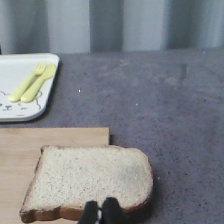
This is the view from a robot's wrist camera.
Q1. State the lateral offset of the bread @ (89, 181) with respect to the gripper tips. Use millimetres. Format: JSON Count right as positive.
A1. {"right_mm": -15}

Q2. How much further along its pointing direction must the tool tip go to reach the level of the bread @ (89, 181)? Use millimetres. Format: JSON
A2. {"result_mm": 210}

